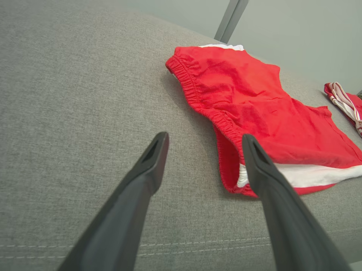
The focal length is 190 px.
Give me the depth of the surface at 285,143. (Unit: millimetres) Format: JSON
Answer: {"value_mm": 223}
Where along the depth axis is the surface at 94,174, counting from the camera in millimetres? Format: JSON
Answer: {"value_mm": 153}
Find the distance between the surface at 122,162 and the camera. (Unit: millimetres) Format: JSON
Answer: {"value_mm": 164}
